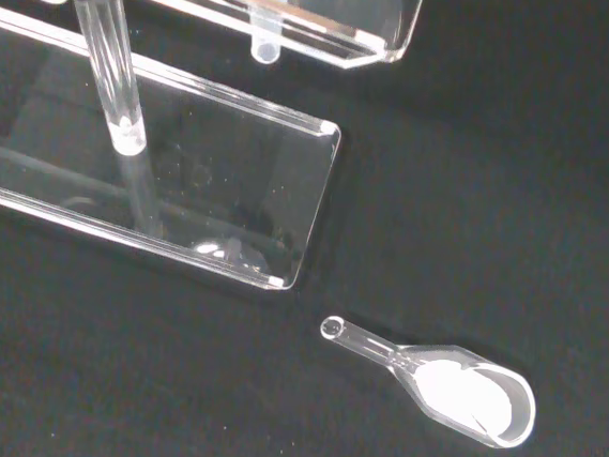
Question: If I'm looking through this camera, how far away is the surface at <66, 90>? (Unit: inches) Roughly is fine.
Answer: 13 inches.

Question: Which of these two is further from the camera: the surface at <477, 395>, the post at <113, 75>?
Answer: The surface at <477, 395>.

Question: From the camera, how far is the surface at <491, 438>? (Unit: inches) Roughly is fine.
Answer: 12 inches.

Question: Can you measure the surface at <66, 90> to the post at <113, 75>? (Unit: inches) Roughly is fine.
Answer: 3 inches.

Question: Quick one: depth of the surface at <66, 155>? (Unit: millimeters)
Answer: 324 millimeters.

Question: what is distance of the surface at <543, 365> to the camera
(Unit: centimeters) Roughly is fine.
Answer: 32 centimeters.

